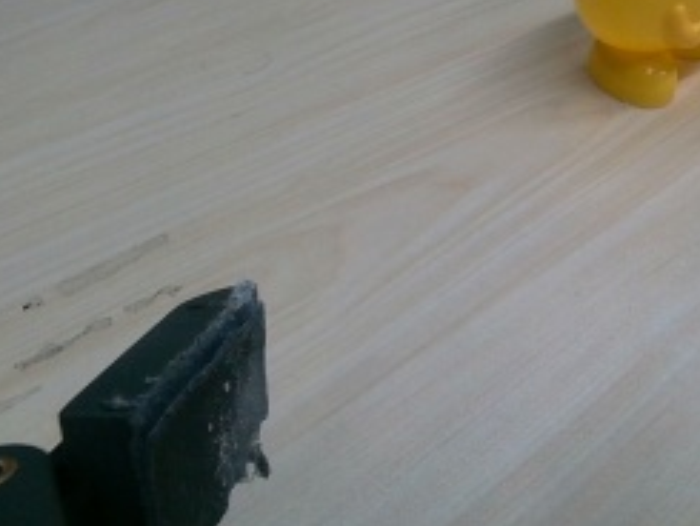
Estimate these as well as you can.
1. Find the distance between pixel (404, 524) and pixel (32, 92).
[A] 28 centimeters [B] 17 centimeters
A
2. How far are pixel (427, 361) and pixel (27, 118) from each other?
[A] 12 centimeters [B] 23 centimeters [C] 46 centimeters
B
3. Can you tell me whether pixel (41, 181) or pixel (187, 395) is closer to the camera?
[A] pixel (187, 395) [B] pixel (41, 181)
A
